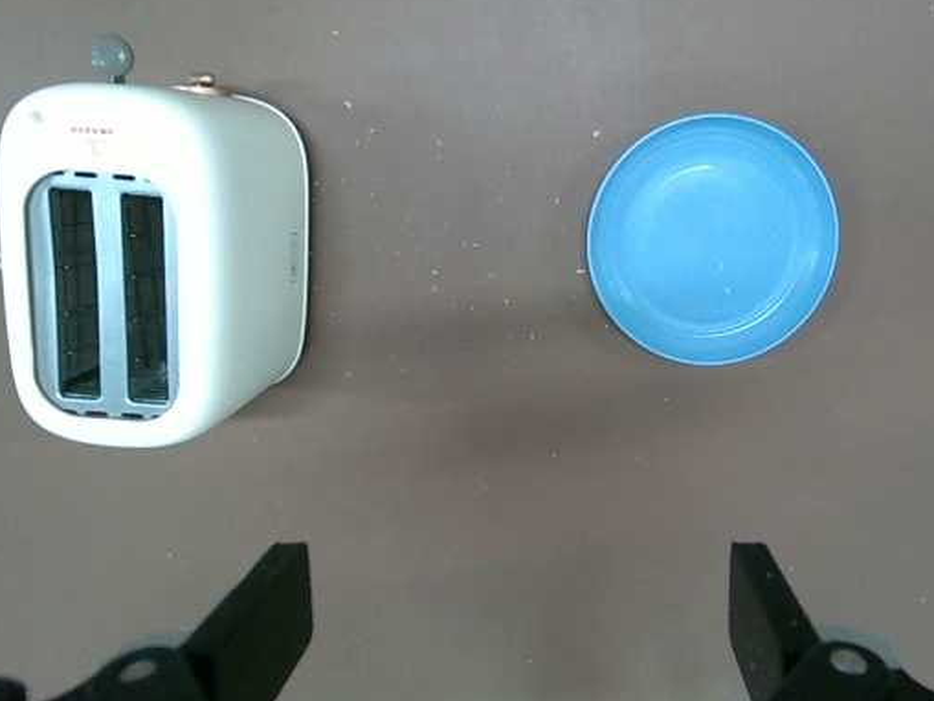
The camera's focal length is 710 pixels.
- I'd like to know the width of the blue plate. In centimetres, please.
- 19.8 centimeters
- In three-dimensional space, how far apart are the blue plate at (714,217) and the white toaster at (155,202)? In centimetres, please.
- 39.8 centimeters
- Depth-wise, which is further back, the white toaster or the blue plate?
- The blue plate
